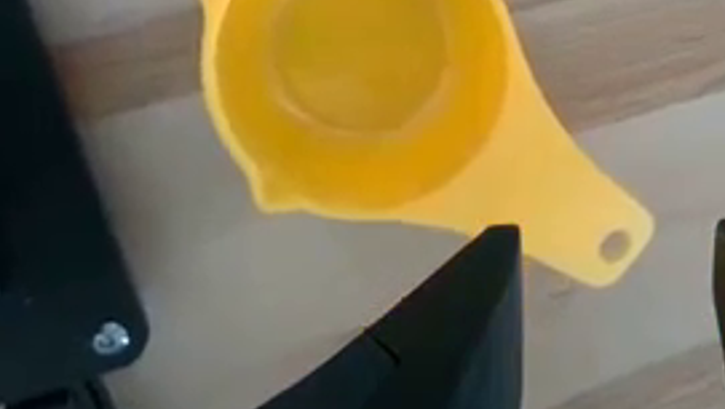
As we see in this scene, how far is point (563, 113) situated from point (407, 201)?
0.246ft

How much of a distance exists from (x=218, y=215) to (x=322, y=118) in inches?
1.79

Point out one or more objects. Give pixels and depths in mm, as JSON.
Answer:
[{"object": "yellow cup", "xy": [357, 62], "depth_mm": 269}]

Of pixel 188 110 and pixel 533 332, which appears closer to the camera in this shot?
pixel 188 110

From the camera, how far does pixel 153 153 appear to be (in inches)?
11.03

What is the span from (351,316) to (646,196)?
0.351 ft

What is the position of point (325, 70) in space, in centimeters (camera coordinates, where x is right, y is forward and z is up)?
(-1.1, 26.9, 4.1)

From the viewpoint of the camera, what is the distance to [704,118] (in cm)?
28.0

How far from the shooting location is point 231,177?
0.283 meters

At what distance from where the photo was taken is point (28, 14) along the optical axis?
0.803ft

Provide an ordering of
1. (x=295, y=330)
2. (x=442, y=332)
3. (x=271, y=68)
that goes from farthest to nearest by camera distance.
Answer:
1. (x=295, y=330)
2. (x=271, y=68)
3. (x=442, y=332)

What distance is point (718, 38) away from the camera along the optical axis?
27.2 cm

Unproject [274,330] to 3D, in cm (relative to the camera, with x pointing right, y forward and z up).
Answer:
(-2.7, 29.9, -4.0)

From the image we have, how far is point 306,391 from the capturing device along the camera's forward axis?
0.225 feet

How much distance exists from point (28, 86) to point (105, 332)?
71 mm

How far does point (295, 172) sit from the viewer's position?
0.241m

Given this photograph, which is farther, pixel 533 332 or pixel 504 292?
pixel 533 332

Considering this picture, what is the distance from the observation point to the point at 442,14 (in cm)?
26.1
